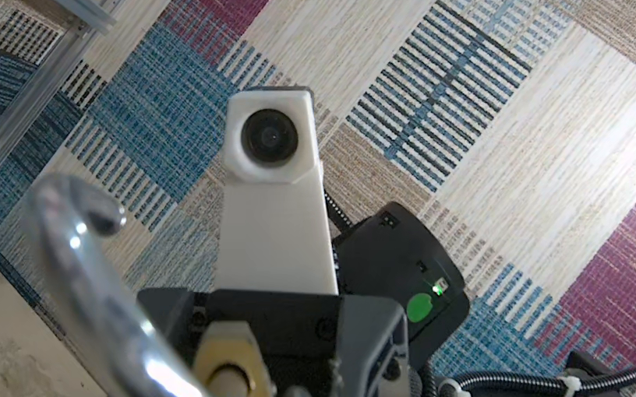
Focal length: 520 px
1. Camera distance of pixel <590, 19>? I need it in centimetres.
around 75.7 centimetres
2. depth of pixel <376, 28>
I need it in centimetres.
around 77.0 centimetres
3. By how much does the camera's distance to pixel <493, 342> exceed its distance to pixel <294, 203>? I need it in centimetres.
around 57.4 centimetres
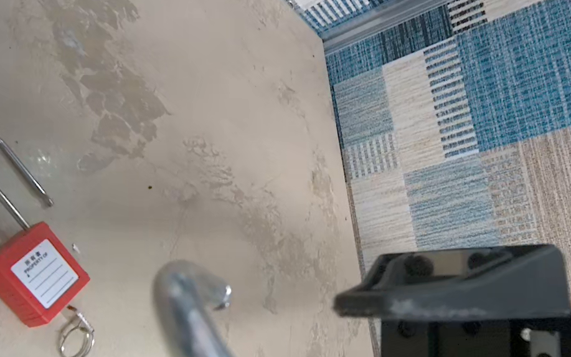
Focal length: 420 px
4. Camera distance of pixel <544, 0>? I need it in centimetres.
around 71.2 centimetres
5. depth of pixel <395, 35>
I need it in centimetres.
around 85.7 centimetres
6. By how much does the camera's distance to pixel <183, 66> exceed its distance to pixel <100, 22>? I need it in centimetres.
around 8.2 centimetres
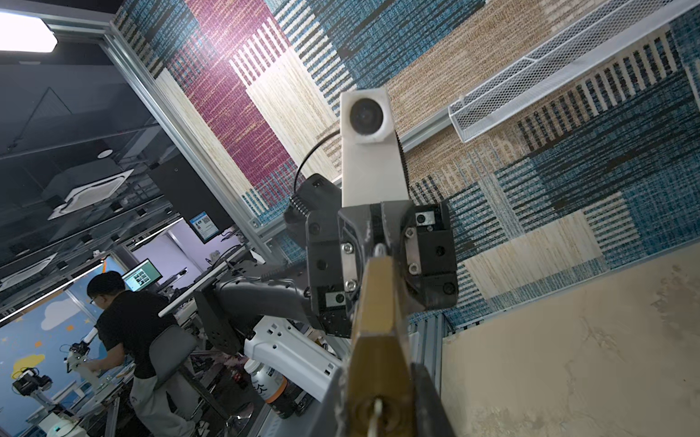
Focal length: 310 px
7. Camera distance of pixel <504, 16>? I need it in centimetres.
around 48.0 centimetres
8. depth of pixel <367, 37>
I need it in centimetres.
around 55.6 centimetres
